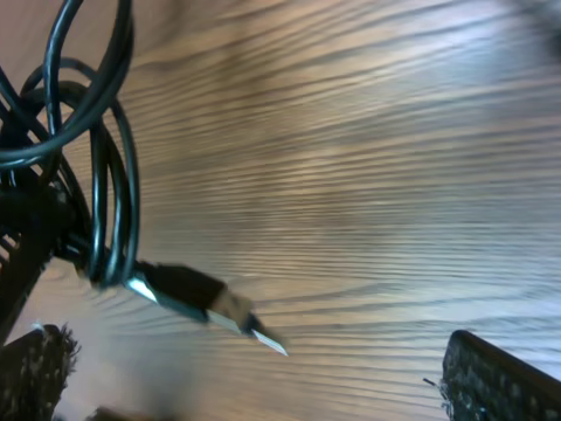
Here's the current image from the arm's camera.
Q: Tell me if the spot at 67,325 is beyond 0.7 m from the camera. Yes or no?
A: No
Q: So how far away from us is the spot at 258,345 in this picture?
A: 0.285 m
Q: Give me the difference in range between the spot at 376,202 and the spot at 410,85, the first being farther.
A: 0.027 m
